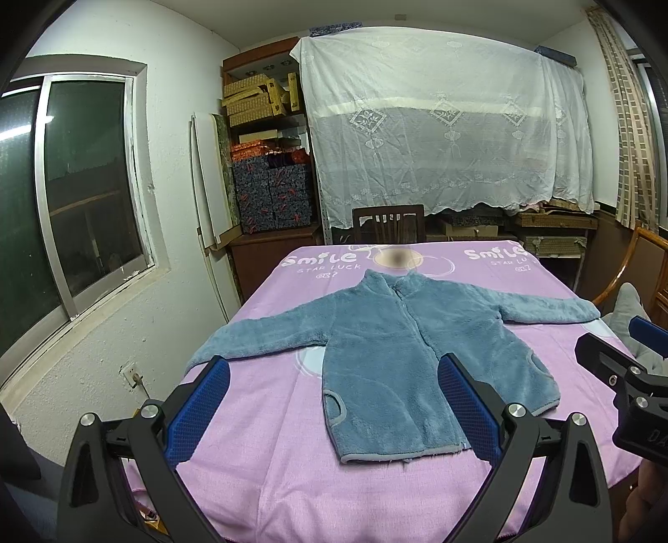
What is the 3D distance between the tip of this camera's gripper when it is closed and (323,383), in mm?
238

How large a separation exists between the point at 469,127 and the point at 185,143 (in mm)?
1543

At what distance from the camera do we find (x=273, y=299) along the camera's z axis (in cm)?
61.0

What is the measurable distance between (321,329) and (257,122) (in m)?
1.520

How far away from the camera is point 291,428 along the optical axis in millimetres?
281

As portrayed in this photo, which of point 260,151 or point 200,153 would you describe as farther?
point 260,151

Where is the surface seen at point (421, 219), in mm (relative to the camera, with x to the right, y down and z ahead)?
(401, -301, 1121)

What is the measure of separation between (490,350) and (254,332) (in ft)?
1.360

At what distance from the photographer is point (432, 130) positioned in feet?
3.522

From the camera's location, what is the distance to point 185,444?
62 millimetres

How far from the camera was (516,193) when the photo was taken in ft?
3.655

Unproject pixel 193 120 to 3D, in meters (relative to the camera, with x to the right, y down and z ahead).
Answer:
(-0.805, -0.925, 1.069)

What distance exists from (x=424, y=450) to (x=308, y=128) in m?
1.411

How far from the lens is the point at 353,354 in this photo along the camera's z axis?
0.386 meters

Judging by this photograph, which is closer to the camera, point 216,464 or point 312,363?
point 216,464

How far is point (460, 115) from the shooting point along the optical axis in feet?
3.335

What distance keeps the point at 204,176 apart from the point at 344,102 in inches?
34.09

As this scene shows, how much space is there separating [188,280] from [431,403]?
1331mm

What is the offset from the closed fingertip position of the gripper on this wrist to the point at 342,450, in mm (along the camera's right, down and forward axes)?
(8, 146, 107)

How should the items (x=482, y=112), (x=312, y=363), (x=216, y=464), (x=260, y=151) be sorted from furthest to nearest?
(x=260, y=151)
(x=482, y=112)
(x=312, y=363)
(x=216, y=464)

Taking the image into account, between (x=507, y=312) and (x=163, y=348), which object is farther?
(x=163, y=348)

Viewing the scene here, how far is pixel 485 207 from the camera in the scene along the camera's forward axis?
48.41 inches

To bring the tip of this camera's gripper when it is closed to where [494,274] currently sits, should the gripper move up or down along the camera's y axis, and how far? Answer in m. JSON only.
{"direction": "up", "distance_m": 0.061}

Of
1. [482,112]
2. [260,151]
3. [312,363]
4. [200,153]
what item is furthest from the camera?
[260,151]

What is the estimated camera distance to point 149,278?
99.2cm

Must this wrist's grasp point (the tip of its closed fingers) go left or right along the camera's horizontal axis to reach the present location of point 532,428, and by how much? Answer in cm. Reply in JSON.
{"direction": "right", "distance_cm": 5.9}

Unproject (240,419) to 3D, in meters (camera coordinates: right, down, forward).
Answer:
(-0.128, 0.183, 0.295)
